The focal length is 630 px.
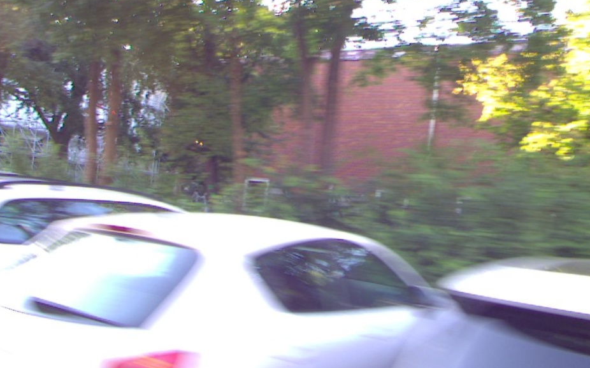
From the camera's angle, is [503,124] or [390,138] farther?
[390,138]

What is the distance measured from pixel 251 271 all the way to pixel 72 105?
26161 mm

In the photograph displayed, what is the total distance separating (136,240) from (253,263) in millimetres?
547

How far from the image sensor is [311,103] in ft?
31.8

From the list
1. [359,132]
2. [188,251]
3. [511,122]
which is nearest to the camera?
[188,251]

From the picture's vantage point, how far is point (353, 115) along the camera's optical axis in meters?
28.3

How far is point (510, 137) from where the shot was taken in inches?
857

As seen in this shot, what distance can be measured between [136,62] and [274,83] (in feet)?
7.45

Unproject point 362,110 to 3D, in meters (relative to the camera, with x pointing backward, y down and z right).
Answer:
(-28.12, -3.11, 3.03)

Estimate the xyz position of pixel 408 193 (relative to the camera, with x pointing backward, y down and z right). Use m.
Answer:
(-8.04, 0.11, 1.47)

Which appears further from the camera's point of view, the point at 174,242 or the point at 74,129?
the point at 74,129

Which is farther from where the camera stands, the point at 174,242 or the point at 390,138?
the point at 390,138

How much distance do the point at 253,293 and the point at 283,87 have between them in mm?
8697

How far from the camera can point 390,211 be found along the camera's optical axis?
7928 mm

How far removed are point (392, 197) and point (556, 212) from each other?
6.85ft

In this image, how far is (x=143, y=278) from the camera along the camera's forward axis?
9.13 feet

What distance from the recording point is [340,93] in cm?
1044

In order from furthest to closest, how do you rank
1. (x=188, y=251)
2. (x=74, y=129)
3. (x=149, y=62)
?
1. (x=74, y=129)
2. (x=149, y=62)
3. (x=188, y=251)

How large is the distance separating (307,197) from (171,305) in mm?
4592

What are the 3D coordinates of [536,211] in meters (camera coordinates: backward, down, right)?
(-5.73, 0.24, 2.26)

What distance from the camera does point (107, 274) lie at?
2.74 m

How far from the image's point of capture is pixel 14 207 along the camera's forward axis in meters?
4.84

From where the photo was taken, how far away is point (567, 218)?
20.5 feet
